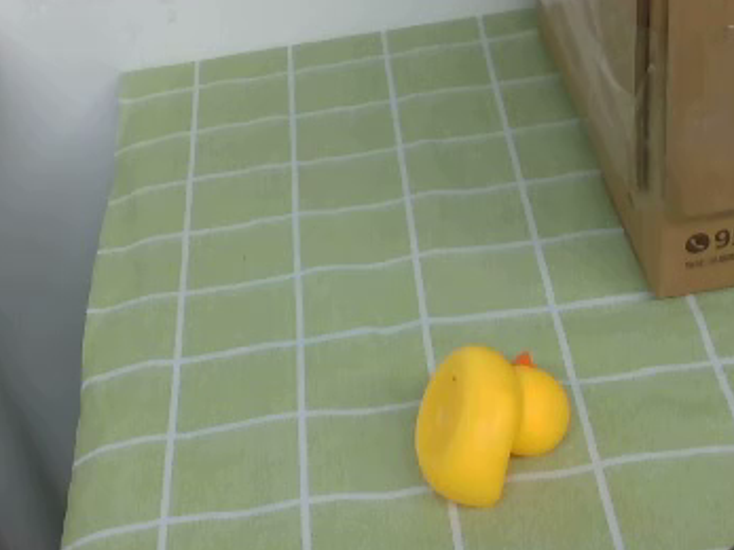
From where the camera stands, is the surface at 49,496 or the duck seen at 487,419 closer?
The duck seen at 487,419

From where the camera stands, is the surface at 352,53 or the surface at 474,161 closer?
The surface at 474,161

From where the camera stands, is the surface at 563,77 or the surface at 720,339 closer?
The surface at 720,339

